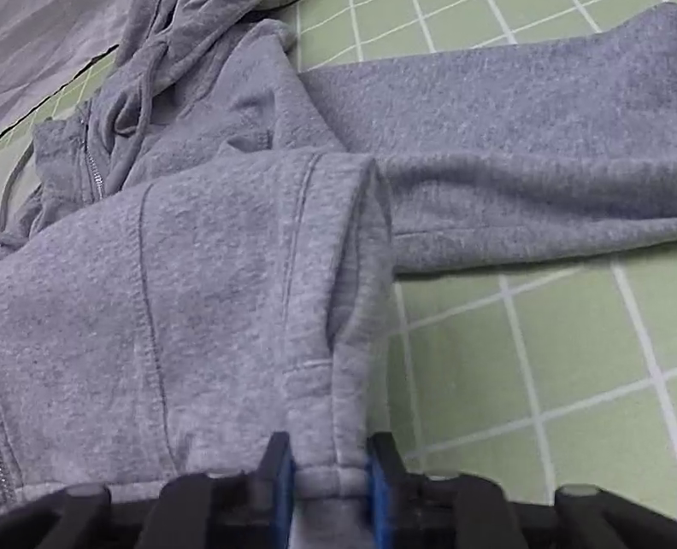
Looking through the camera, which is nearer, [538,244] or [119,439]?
[119,439]

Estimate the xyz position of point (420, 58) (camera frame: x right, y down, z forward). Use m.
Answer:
(0.039, -0.103, 0.289)

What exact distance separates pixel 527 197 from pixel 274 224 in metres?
0.095

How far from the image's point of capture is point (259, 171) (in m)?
0.174

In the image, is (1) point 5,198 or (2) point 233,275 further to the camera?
(1) point 5,198

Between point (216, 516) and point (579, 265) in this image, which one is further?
point (579, 265)

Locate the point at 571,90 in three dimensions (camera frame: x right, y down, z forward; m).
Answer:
(0.093, -0.074, 0.236)

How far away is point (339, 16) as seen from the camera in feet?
1.213

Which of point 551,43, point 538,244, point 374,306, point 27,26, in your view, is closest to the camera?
point 374,306

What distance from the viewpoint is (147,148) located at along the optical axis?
1.170 feet

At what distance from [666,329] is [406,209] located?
106 mm

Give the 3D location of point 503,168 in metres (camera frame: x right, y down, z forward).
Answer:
(0.057, -0.037, 0.213)

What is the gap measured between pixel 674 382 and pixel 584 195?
7.0cm

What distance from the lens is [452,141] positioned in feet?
0.822

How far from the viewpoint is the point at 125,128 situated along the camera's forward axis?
0.377 meters

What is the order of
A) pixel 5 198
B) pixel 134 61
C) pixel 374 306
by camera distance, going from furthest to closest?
pixel 5 198, pixel 134 61, pixel 374 306

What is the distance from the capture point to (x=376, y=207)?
160 millimetres

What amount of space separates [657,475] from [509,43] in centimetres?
20.8

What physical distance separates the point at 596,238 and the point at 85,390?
0.557ft

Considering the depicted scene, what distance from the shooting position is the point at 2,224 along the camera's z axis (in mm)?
458

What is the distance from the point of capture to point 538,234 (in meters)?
0.204

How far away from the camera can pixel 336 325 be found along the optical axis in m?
0.147

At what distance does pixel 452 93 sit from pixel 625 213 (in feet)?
0.345
